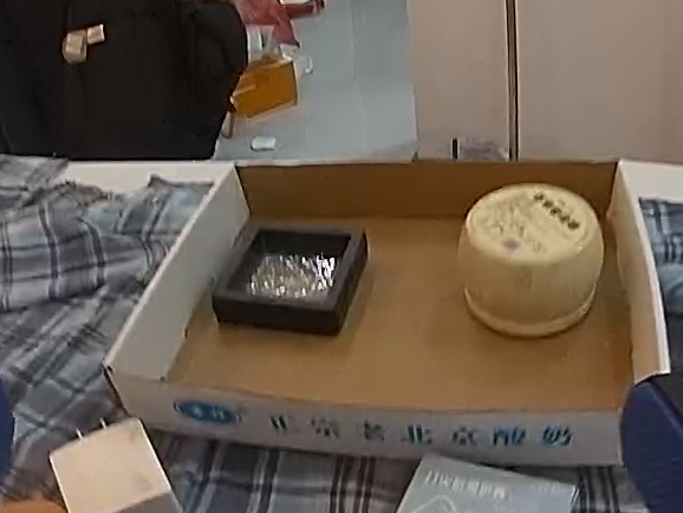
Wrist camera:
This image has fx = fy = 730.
Tapping the black jacket at pixel x=88, y=18 on its left edge sends it which way, away from the centre or toward the centre of the image?

toward the centre

Suppose both were swapped for identical balls at the same spots. Which ball would appear larger, the white charger at pixel x=116, y=481 or the black jacket at pixel x=88, y=18?

the white charger

If the camera had to face the shallow cardboard box at pixel x=642, y=310 squarely, which way would it rotate, right or left?

right

